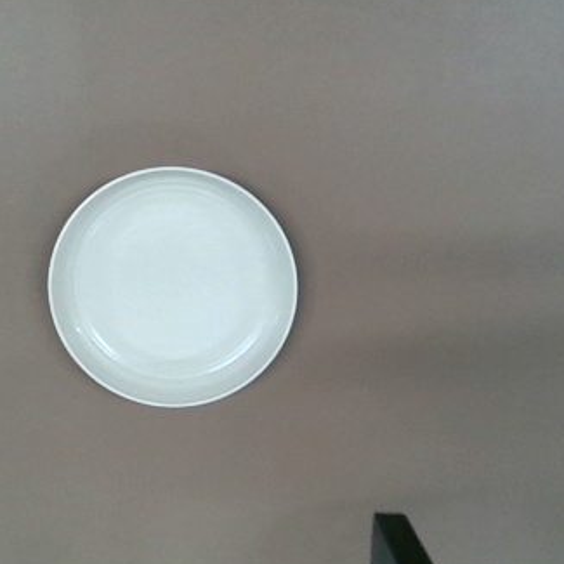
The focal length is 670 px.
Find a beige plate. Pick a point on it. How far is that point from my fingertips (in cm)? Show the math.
Where the fingertips would meet: pixel (180, 528), depth ≈ 16.4 cm
Beige plate: pixel (172, 287), depth ≈ 55.5 cm
Forward = object depth − fingertip depth = 55.5 − 16.4 = 39.1 cm
Right of the fingertips ≈ -3.2 cm
Down from the fingertips ≈ -5.7 cm
Distance = √(forward² + right² + down²) = √(39.1² + (-3.2)² + (-5.7)²) = 39.6 cm
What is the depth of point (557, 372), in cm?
58.5
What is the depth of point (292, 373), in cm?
58.1
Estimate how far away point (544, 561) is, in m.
0.630
